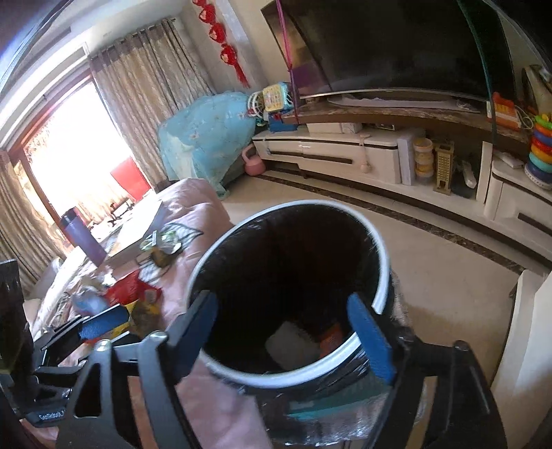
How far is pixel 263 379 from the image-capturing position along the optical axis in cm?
11.9

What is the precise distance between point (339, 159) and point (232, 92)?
1303 millimetres

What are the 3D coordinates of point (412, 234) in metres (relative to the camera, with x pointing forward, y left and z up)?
(0.744, -0.535, 0.010)

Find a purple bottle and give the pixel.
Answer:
(81, 235)

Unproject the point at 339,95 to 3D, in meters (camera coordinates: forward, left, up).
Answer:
(0.981, -0.335, 0.805)

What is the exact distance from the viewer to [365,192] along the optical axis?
1.03m

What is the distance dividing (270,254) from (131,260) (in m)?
0.33

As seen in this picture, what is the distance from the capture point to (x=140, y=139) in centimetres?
179.3

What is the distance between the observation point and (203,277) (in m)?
0.23

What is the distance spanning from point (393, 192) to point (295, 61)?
3.148ft

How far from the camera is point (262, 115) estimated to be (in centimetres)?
143.1

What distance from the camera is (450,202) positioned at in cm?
64.3

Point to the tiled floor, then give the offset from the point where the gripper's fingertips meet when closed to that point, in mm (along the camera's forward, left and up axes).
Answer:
(431,269), offset (473, -530, -79)

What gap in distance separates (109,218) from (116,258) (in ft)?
11.93

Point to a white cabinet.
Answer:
[524, 345]

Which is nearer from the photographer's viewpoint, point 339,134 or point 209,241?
point 209,241

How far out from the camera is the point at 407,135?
0.69 meters

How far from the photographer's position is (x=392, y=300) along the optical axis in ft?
0.47

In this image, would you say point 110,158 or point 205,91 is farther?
point 110,158

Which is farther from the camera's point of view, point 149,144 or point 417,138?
point 149,144
